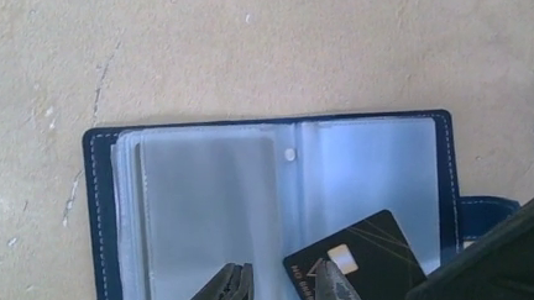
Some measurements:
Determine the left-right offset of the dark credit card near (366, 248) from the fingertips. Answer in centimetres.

right by 3

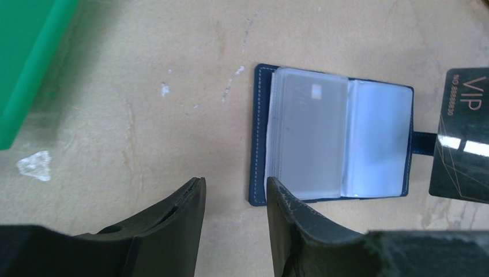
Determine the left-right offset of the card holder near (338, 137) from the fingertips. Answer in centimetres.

right by 8

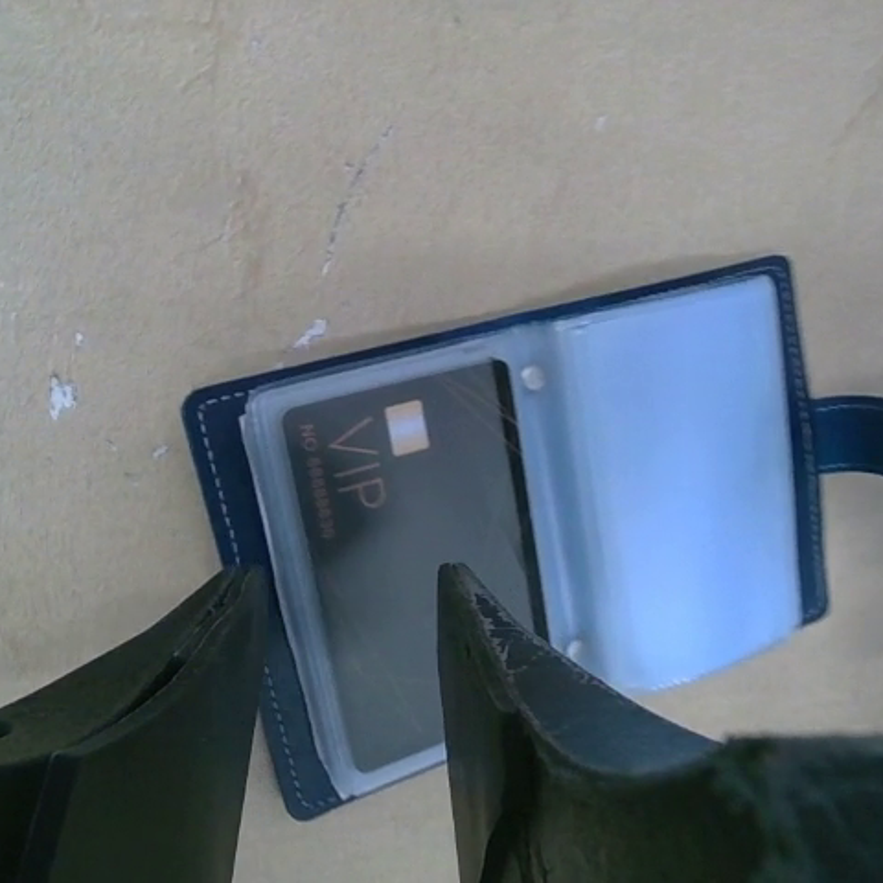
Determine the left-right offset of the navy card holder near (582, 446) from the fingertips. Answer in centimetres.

right by 5

